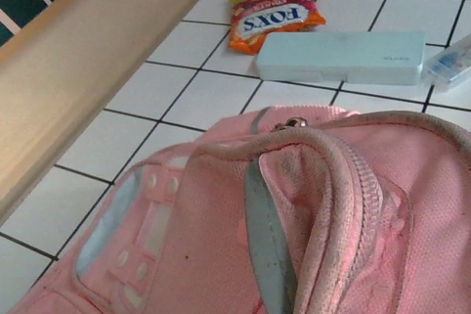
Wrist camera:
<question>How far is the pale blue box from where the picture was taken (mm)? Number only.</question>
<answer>428</answer>
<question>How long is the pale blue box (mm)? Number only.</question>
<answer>193</answer>
